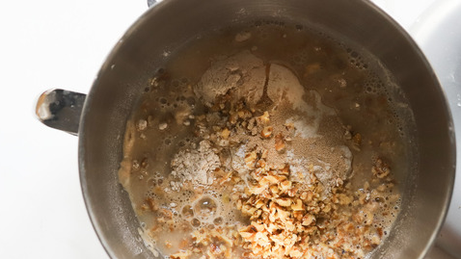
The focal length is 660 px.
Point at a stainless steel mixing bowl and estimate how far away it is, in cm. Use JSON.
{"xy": [226, 12], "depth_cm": 43.6}
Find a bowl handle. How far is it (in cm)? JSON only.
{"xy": [61, 110], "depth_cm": 37.2}
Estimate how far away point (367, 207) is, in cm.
43.9
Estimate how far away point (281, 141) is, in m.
0.437
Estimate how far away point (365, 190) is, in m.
0.441
